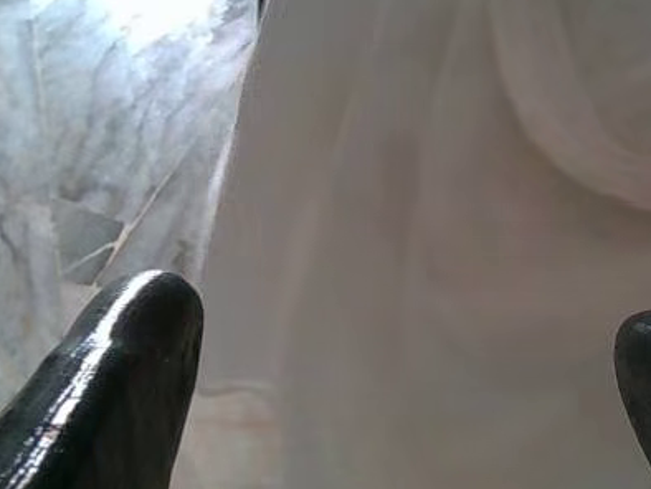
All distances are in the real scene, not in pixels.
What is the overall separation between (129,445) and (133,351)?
0.41 inches

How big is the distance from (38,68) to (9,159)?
17.0 cm

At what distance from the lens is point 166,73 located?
1040 millimetres

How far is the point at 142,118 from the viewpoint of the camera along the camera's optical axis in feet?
3.235

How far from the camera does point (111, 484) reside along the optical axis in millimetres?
68

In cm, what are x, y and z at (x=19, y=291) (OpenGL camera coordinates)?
(-36.3, -5.7, -82.1)

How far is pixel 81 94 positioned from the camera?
3.267 feet

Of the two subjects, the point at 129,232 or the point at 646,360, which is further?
the point at 129,232

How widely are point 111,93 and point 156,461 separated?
0.996 meters

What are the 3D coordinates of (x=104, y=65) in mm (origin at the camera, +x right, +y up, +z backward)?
(-325, 264, -1034)

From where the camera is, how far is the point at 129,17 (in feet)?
3.594

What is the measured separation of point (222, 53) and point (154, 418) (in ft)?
3.470

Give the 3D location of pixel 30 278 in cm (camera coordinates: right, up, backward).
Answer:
(-35.4, -4.2, -83.1)

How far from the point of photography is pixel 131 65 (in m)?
1.040

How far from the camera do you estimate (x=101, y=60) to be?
1039mm

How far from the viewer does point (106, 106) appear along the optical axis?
3.248 feet

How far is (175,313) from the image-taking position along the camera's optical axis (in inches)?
3.58

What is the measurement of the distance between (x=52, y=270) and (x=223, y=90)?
0.376 m
